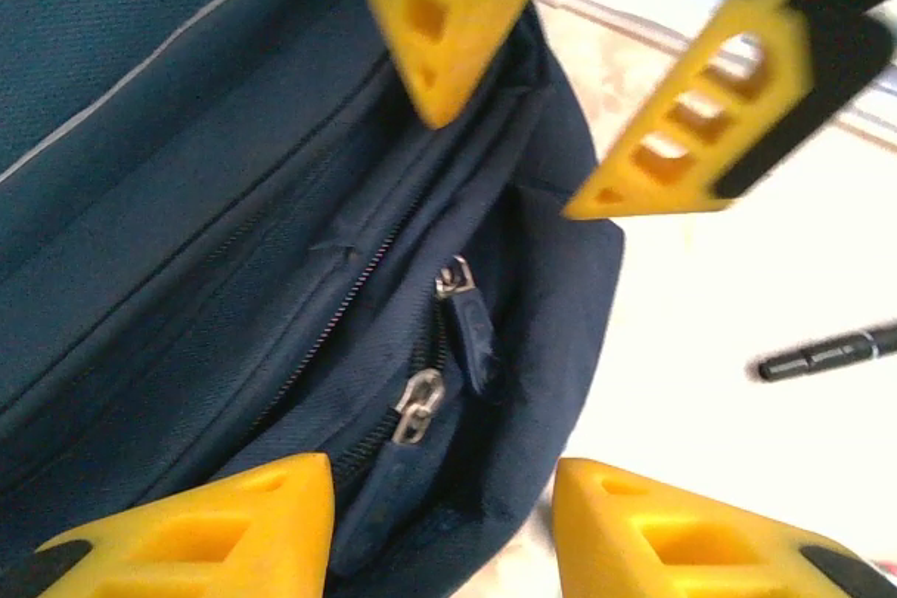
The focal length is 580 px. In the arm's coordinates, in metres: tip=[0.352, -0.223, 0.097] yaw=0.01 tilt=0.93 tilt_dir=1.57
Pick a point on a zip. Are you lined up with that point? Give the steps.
Zip: at (338, 319)
Going straight down, the gripper lands at: (441, 510)
Offset right in the image: about -0.026 m
Offset up in the image: about 0.042 m
Image right, in the arm's axes = (cos(yaw), sin(yaw)) = (cos(0.01), sin(0.01)) = (1.000, 0.010)
Image up, in the arm's axes = (-sin(yaw), cos(yaw)) = (-0.010, 1.000)
Move = offset right * image right + offset up * image up = -0.026 * (1.000, 0.010) + 0.042 * (-0.010, 1.000) = (-0.026, 0.042) m
Goal = tip + move = (0.352, -0.223) + (-0.026, 0.042) = (0.326, -0.181) m
Distance to move = sqrt((-0.026)^2 + 0.042^2) = 0.049 m
Lined up (within 0.02 m)? 0.049 >= 0.02, so no
